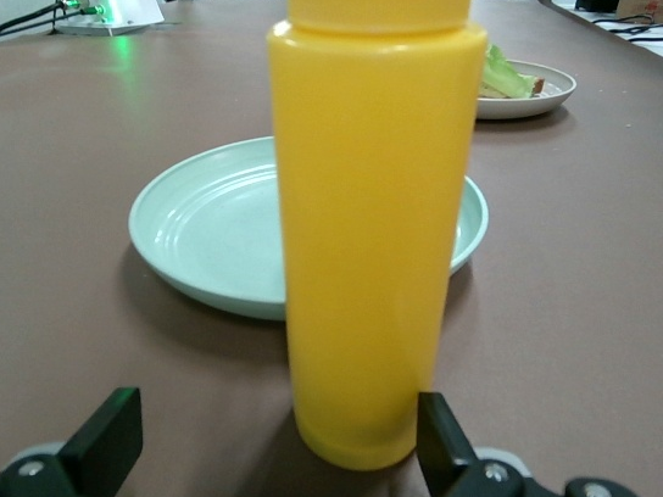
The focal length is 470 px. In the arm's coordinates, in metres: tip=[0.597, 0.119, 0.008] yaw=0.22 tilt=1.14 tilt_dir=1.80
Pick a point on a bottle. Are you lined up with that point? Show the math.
Bottle: at (373, 196)
Going straight down, the gripper lands at: (284, 401)
Error right in the picture ≈ 0.026 m
Error up in the picture ≈ -0.016 m, ignoring height (the point only appears above the landing spot because of the viewpoint)
Picture right, in the arm's axes = (cos(yaw), sin(yaw)) = (cos(0.22), sin(0.22)) = (0.976, 0.218)
Picture up, in the arm's axes = (-sin(yaw), cos(yaw)) = (-0.218, 0.976)
Move = error right × picture right + error up × picture up = 0.026 × (0.976, 0.218) + (-0.016) × (-0.218, 0.976) = (0.029, -0.010) m
Target = tip + move = (0.597, 0.119) + (0.029, -0.010) = (0.626, 0.109) m
Distance to move = √(0.029² + (-0.010)²) = 0.031 m
Lined up (within 0.02 m)? 0.031 ≥ 0.02, so no
